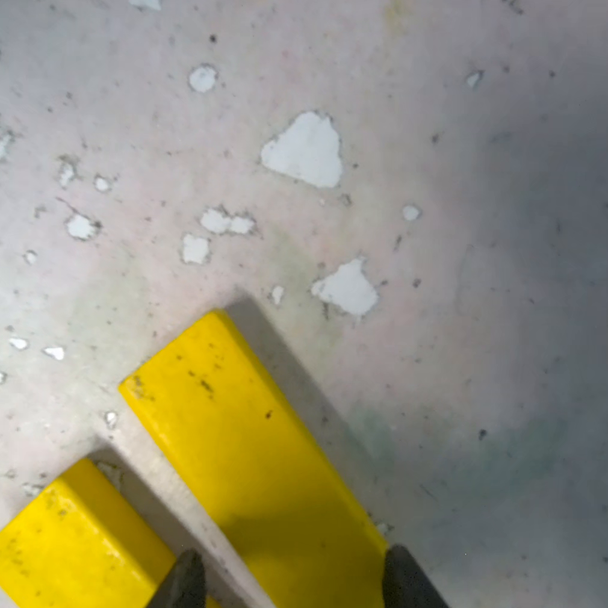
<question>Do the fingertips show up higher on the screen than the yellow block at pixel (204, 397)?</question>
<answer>no</answer>
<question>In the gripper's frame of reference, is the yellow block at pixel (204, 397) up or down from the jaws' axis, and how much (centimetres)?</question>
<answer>3.2 up</answer>
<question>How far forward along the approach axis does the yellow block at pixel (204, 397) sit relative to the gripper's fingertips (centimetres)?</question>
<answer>1.7</answer>
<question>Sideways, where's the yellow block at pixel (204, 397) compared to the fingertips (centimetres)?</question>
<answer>1.9 left</answer>
